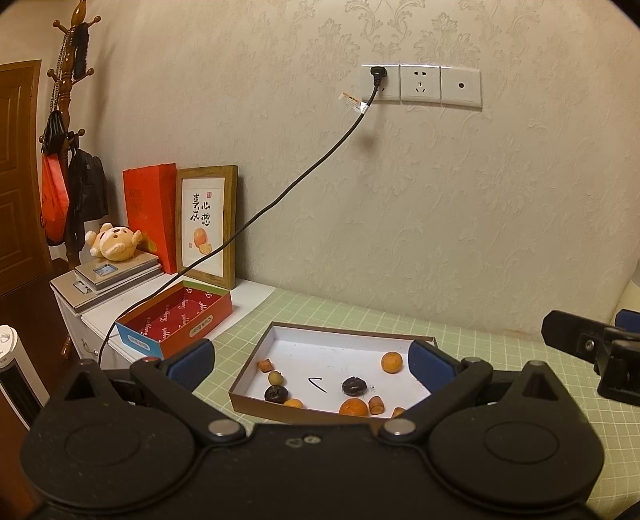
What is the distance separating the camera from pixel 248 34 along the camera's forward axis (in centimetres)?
60.8

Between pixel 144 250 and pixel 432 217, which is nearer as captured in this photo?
pixel 432 217

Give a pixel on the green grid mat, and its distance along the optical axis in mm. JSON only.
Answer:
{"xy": [500, 348], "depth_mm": 551}

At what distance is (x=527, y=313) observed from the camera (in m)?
0.567

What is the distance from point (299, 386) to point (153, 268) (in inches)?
26.67

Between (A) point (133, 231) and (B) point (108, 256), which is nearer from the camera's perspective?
(B) point (108, 256)

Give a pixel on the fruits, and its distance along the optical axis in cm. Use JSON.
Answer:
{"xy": [391, 362], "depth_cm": 50.3}

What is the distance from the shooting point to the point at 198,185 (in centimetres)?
80.7

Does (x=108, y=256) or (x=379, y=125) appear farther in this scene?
(x=108, y=256)

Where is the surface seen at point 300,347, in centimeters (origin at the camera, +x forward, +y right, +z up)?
(58.9, -3.0, -15.2)

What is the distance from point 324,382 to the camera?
49.5cm

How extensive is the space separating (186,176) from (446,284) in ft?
2.595

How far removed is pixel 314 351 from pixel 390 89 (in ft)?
1.870

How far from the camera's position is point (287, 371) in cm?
52.4

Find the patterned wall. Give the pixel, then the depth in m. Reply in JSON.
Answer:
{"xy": [400, 220], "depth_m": 0.640}

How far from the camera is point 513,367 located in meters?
0.489

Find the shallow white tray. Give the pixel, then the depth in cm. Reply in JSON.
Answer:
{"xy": [344, 336], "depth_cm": 57.2}

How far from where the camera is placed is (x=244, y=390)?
46.4 centimetres

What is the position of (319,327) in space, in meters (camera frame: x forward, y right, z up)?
(0.588, 0.009, -0.111)

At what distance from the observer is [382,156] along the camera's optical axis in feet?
1.983

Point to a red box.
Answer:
(176, 320)

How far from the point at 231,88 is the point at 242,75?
0.050 m
